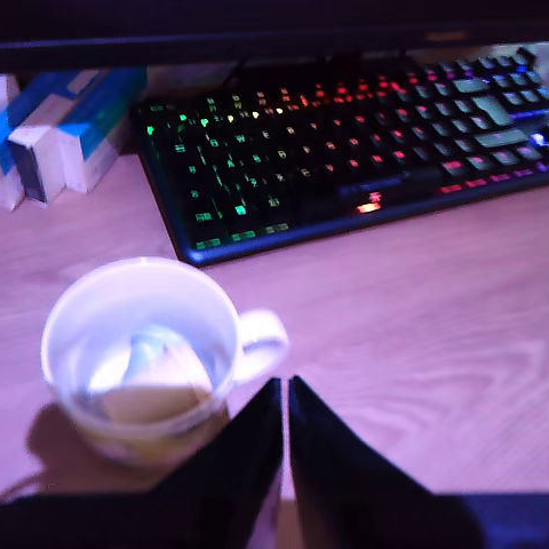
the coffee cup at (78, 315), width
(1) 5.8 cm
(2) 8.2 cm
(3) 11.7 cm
(2)
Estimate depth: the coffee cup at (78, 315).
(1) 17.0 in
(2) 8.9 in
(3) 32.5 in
(2)
